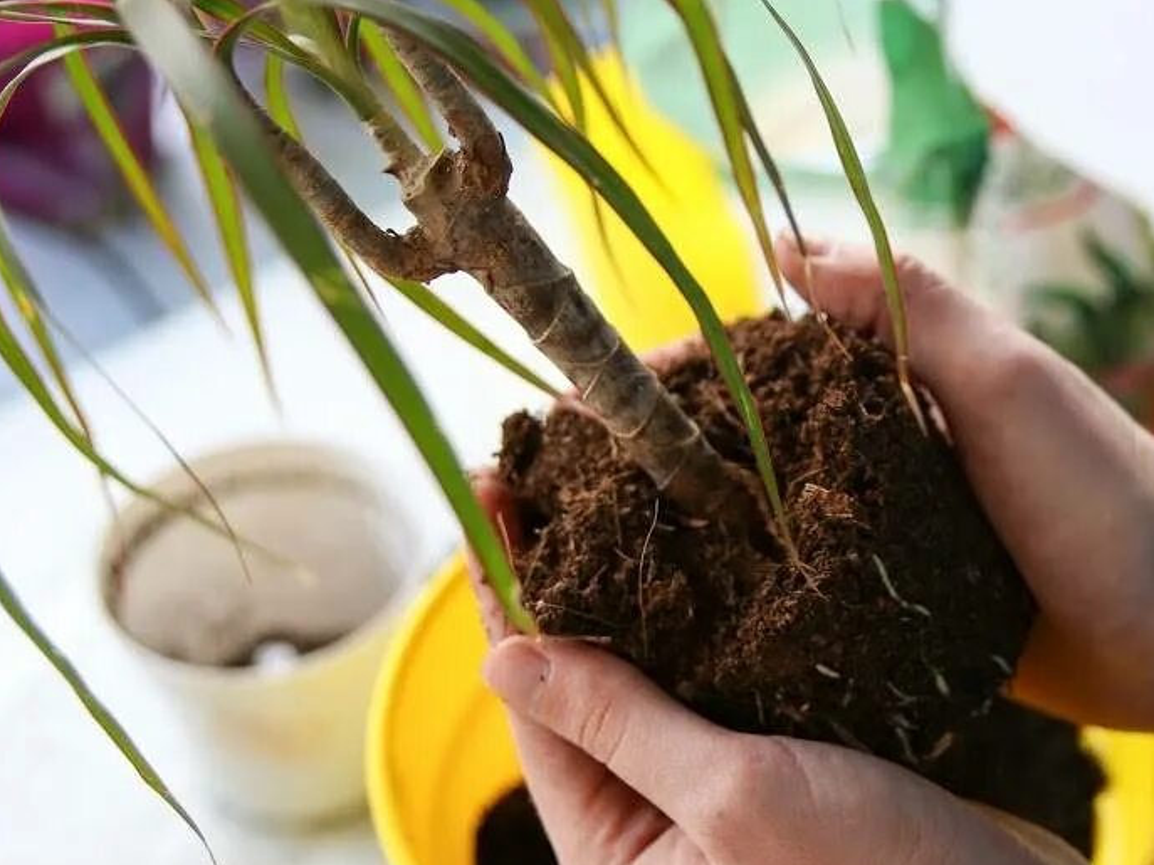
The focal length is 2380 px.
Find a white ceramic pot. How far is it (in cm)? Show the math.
Pixel: (267, 620)
Edge pixels: (247, 445), (288, 825)
Apparent size = √((288 − 247)² + (825 − 445)²) = 382 px
Physical size ≈ 12.3 cm
Distance = focal length × physical size ÷ apparent size = 2380 × 12.3 ÷ 382 = 76.6 cm
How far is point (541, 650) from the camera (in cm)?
54.7
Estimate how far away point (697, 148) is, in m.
0.86
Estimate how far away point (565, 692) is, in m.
0.55
